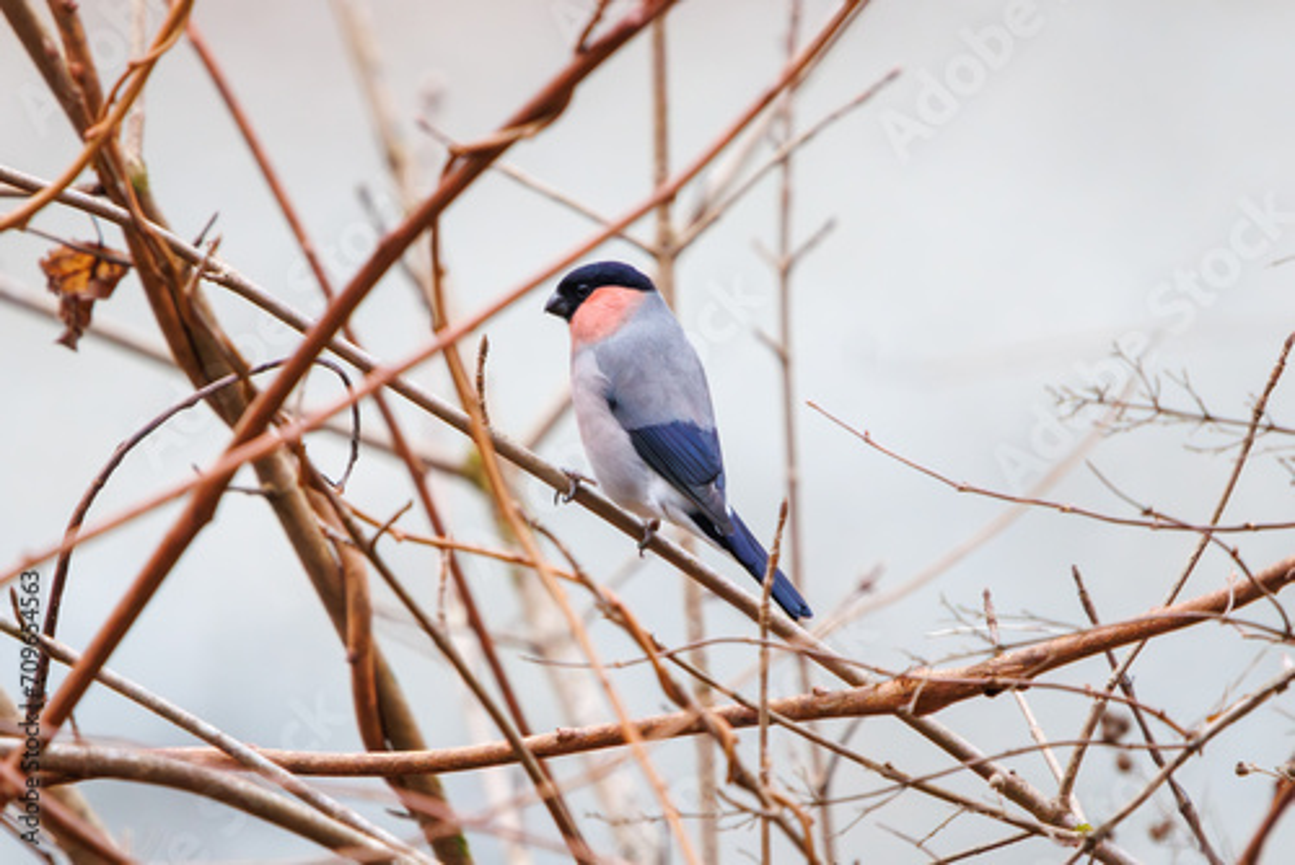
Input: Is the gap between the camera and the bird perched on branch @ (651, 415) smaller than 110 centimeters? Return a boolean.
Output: True
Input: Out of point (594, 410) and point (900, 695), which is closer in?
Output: Point (900, 695)
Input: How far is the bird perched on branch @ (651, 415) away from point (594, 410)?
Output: Approximately 2.1 centimeters
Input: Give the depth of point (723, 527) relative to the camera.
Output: Approximately 66.9 centimeters
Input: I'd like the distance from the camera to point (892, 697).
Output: Approximately 44.4 centimeters
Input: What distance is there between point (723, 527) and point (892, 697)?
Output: Approximately 22.9 centimeters
